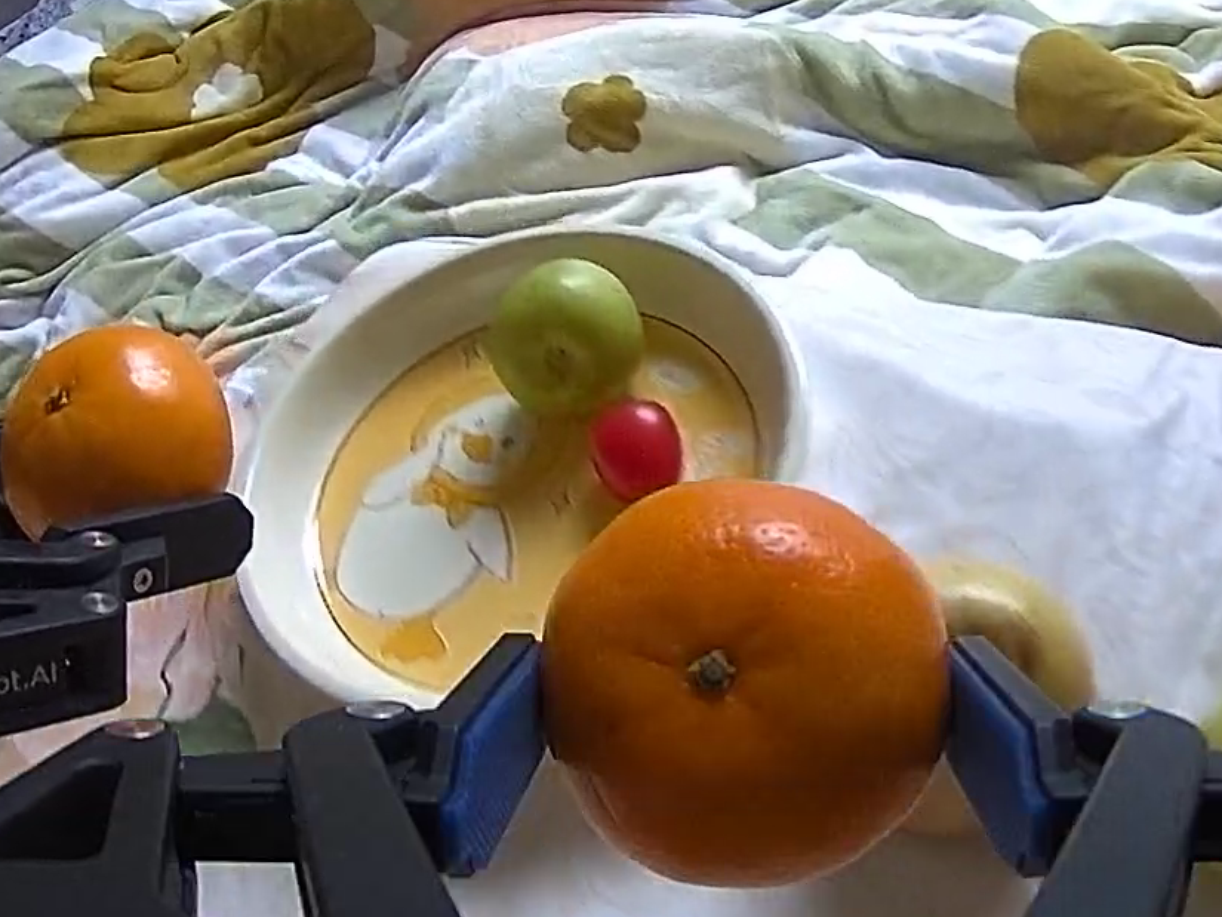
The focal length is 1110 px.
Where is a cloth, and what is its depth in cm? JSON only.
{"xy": [1024, 37], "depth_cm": 70.4}
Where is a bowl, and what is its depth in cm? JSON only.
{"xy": [357, 378], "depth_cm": 39.5}
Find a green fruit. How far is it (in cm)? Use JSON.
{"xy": [563, 345], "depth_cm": 35.1}
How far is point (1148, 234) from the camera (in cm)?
55.0
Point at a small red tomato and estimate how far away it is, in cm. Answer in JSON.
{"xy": [637, 445], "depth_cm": 33.8}
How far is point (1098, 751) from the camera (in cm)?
9.6
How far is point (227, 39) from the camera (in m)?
0.938
